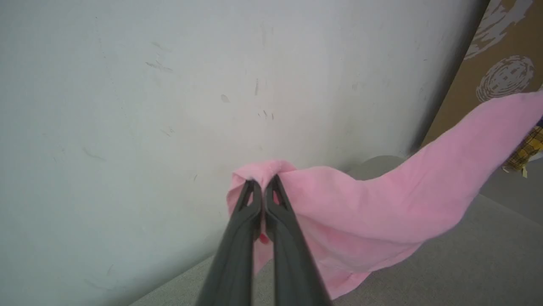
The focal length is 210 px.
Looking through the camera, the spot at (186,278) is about 346mm away.
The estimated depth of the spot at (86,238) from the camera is 325mm.
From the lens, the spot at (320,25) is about 343mm away.
